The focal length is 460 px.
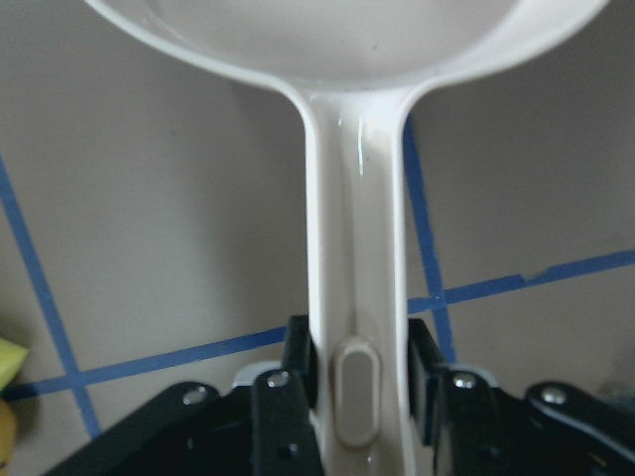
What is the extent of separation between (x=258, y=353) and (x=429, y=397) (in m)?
0.184

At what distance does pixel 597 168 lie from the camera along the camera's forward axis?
277 mm

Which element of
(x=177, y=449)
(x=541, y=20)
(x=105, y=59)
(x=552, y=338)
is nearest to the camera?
(x=177, y=449)

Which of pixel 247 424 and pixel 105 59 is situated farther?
pixel 105 59

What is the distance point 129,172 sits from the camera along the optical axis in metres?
0.269

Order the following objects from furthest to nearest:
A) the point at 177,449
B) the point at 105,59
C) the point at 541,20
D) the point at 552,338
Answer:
the point at 552,338 > the point at 105,59 > the point at 541,20 > the point at 177,449

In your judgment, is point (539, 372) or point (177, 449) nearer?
point (177, 449)

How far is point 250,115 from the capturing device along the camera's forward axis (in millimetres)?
265

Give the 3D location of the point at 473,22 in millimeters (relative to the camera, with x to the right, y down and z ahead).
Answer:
(58, -82, 175)

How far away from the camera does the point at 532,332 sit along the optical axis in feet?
0.943

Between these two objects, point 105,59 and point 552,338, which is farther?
point 552,338

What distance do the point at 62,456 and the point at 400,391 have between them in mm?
261

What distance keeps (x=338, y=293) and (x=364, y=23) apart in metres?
0.102

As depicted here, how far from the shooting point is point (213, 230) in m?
0.275

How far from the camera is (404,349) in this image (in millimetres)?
141

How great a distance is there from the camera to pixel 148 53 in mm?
258

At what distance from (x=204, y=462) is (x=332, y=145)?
98 millimetres

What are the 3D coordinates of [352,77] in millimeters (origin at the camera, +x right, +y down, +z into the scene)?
(12, -60, 172)

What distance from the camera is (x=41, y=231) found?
0.272m

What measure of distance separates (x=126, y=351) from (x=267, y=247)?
109mm

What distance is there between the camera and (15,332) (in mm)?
281

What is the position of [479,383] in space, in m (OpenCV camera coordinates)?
(0.036, 0.033, 0.103)

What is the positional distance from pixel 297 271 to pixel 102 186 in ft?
0.409
